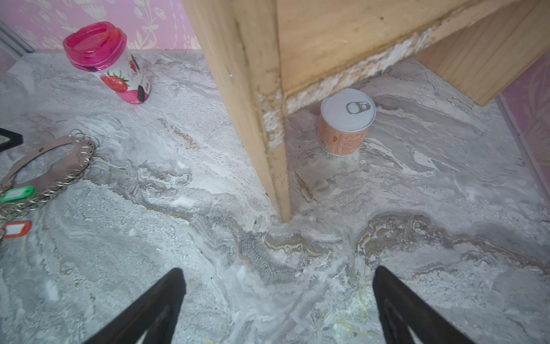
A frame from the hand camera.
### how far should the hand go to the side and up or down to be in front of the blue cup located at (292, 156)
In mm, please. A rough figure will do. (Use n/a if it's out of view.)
n/a

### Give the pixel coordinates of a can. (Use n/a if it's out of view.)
(345, 122)

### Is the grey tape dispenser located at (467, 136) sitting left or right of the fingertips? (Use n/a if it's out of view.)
n/a

